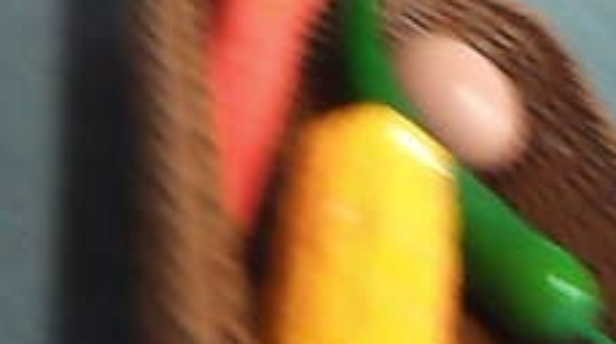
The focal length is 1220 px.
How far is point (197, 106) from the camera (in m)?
0.293
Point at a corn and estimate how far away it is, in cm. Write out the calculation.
Location: (364, 251)
Opposite edges: (273, 280), (454, 304)
Size in pixels = √((454 − 273)² + (304 − 280)²) = 183 px
Physical size ≈ 4.7 cm
Depth = focal length × physical size / size in pixels = 1220 × 4.7 / 183 = 31.3 cm
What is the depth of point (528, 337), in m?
0.375
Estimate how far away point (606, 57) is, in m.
0.731
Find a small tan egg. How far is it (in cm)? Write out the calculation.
Location: (461, 95)
Opposite edges: (406, 43), (518, 155)
Size in pixels = √((518 − 406)² + (155 − 43)²) = 158 px
Physical size ≈ 5.9 cm
Depth = focal length × physical size / size in pixels = 1220 × 5.9 / 158 = 45.6 cm
